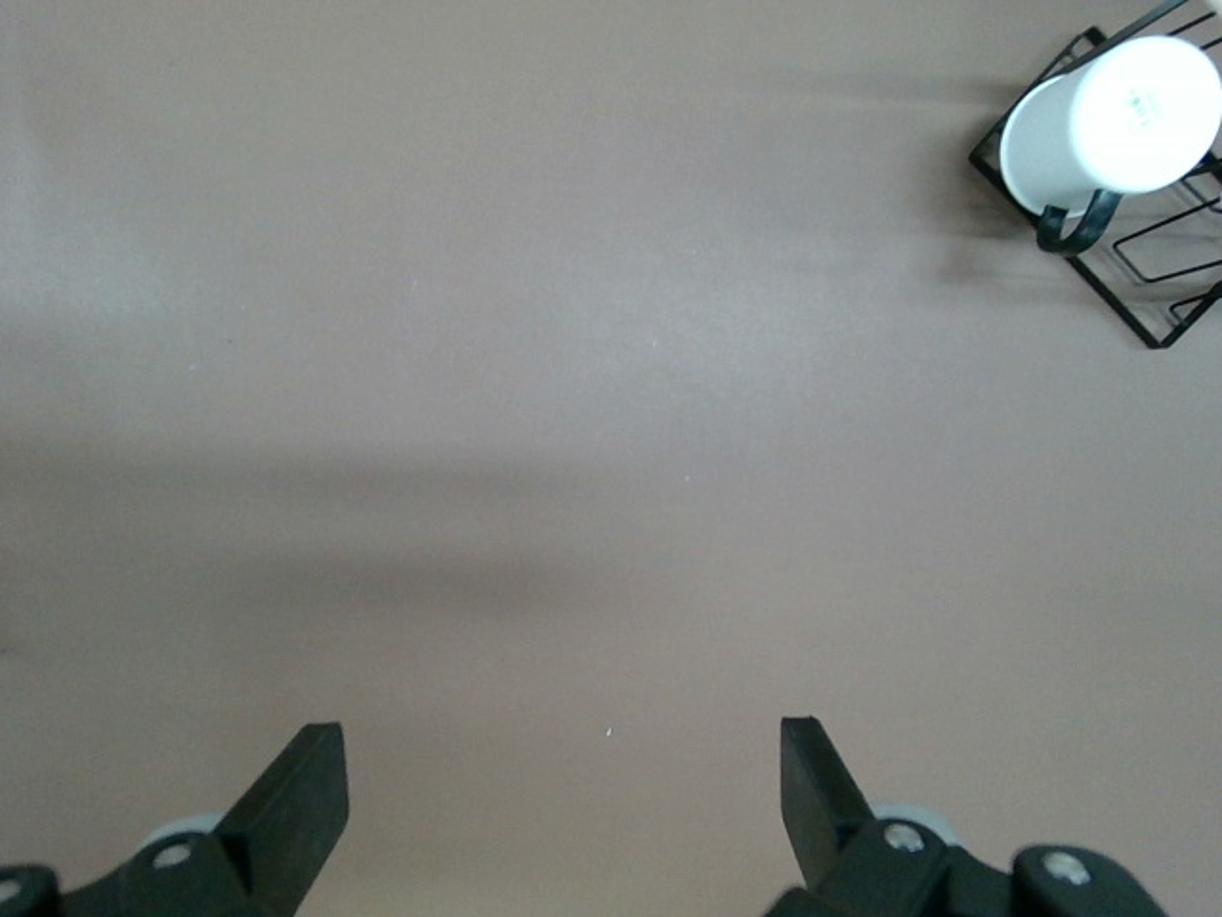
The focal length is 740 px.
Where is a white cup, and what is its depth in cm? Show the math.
Location: (1117, 125)
Edges: (1081, 67), (1143, 192)
Apparent size = sqrt((1143 - 1081)**2 + (192 - 67)**2) = 140 px
Physical size ~ 8.3 cm
Distance from the camera = focal length * physical size / apparent size = 740 * 8.3 / 140 = 43.9 cm
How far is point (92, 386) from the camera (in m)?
0.58
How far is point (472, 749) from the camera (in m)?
0.62
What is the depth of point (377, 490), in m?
0.60
